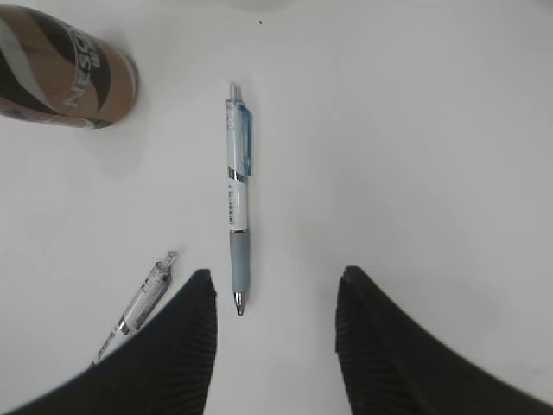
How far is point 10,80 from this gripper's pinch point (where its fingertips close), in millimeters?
160

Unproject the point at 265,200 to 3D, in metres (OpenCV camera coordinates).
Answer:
(-0.008, 0.006, 0.278)

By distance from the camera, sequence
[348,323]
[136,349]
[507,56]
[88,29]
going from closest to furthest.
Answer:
1. [136,349]
2. [348,323]
3. [507,56]
4. [88,29]

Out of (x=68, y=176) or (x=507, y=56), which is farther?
(x=68, y=176)

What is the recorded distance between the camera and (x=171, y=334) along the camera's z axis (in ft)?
0.27

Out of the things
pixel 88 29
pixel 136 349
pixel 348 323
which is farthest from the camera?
pixel 88 29

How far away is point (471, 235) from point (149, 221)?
0.681ft

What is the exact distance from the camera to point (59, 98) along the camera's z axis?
22.0cm

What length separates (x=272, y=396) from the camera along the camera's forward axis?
0.933 feet

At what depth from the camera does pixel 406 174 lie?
0.26 m

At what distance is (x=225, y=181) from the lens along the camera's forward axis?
281 millimetres

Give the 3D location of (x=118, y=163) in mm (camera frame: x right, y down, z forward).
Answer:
(-110, -19, 294)

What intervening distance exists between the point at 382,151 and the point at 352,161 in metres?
0.02

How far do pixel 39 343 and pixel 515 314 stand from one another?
0.33 metres

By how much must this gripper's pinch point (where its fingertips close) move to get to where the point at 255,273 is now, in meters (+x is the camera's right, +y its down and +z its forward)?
(-0.014, 0.029, 0.161)

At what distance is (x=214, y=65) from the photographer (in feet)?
0.91

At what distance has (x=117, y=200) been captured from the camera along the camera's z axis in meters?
0.29

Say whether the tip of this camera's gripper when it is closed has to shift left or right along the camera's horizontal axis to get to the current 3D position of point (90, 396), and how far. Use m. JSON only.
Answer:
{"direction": "left", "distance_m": 0.027}

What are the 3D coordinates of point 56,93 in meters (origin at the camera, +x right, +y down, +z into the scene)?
(-0.112, -0.049, 0.217)

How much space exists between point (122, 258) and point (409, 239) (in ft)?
0.64

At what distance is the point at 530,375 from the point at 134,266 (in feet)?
0.86

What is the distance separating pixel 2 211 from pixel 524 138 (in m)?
0.35

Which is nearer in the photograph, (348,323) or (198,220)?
(348,323)

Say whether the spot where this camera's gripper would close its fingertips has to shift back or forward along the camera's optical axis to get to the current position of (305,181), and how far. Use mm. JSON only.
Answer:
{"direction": "forward", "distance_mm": 151}

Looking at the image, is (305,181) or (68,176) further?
(68,176)

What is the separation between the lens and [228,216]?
282 millimetres

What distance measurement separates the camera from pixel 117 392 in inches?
2.55
